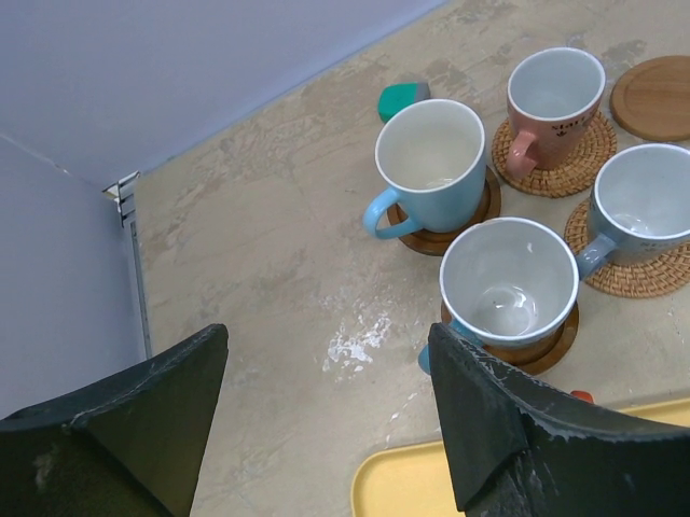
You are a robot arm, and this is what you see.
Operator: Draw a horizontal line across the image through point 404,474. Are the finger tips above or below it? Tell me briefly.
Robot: In the image, the finger tips are above point 404,474.
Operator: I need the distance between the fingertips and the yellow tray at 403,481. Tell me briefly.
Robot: 251mm from the fingertips.
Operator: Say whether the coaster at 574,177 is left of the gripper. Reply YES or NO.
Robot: NO
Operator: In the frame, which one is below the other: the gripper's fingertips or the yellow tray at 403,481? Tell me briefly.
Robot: The yellow tray at 403,481 appears below the gripper's fingertips in the frame.
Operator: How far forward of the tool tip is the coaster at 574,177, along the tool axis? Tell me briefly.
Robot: Something like 228mm.
